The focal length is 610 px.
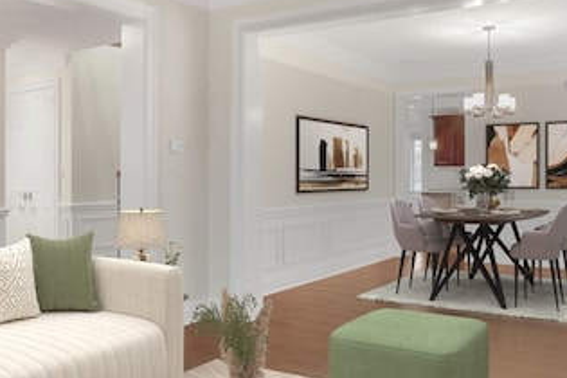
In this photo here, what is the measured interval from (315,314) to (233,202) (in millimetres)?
1235

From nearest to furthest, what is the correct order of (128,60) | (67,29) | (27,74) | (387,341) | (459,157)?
(387,341), (128,60), (67,29), (27,74), (459,157)

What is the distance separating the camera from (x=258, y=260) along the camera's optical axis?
17.1ft

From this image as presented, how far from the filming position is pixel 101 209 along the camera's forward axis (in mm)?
7162

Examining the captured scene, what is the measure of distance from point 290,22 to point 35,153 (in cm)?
408

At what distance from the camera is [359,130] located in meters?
7.93

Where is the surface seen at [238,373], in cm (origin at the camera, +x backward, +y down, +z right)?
(-196, 59, -14)

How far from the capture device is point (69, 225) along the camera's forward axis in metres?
6.95

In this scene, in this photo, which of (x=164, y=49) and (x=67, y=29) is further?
(x=67, y=29)

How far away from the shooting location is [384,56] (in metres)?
7.77

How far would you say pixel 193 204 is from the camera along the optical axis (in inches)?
196

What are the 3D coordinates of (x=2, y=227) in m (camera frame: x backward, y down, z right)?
(-6.44, 0.40, -2.91)

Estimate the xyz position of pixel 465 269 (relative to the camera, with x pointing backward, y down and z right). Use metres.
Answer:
(-7.41, 0.97, 2.22)

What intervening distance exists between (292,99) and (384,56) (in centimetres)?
178

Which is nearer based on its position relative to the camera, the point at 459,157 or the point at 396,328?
the point at 396,328

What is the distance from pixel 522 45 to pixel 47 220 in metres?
5.88

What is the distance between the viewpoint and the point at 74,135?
6.94m

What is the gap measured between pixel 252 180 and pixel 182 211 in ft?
2.08

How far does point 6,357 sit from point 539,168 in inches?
278

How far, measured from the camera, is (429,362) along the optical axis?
2852mm

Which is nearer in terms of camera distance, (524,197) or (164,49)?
(164,49)

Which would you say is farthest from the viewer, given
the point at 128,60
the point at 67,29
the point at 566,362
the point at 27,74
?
the point at 27,74

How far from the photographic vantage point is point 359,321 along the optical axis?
10.9 feet
